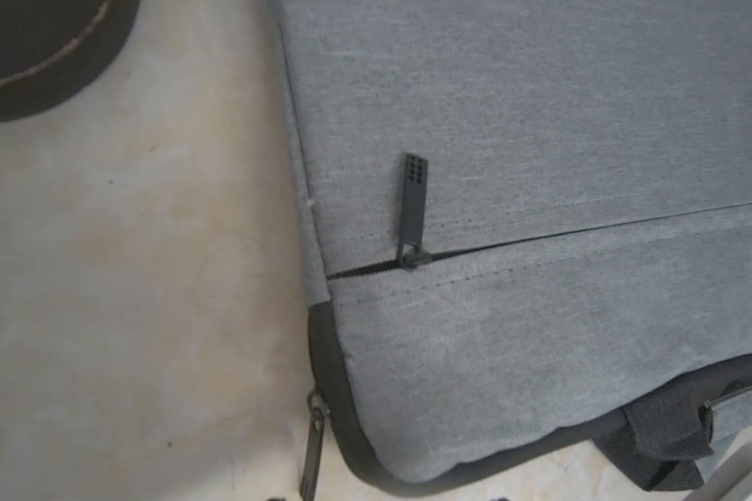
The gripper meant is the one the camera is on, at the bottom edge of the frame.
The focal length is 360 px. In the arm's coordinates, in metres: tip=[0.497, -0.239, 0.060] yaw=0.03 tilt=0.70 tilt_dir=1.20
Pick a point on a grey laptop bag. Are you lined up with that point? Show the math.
Grey laptop bag: pixel (587, 147)
Where the gripper would land if it went straight down: (337, 460)
Offset right in the image ≈ 0.089 m
Offset up in the image ≈ 0.110 m
Image right, in the arm's axes = (cos(yaw), sin(yaw)) = (cos(0.03), sin(0.03)) = (1.000, 0.030)
Image up, in the arm's axes = (-sin(yaw), cos(yaw)) = (-0.030, 1.000)
Move = offset right × image right + offset up × image up = 0.089 × (1.000, 0.030) + 0.110 × (-0.030, 1.000) = (0.086, 0.113) m
Goal = tip + move = (0.497, -0.239) + (0.086, 0.113) = (0.583, -0.126) m
Length of the move = √(0.086² + 0.113²) = 0.142 m
Lined up (within 0.02 m)? 0.142 ≥ 0.02, so no
